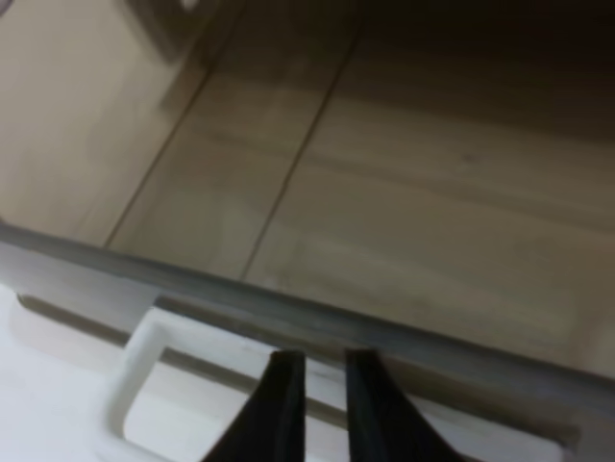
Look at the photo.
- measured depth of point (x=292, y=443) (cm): 9.8
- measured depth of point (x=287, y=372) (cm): 10.5
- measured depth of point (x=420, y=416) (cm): 9.0
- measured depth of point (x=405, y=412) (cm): 9.1
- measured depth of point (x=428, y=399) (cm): 11.4
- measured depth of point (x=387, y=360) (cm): 10.8
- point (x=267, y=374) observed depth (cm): 10.4
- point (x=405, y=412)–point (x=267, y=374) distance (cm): 2.6
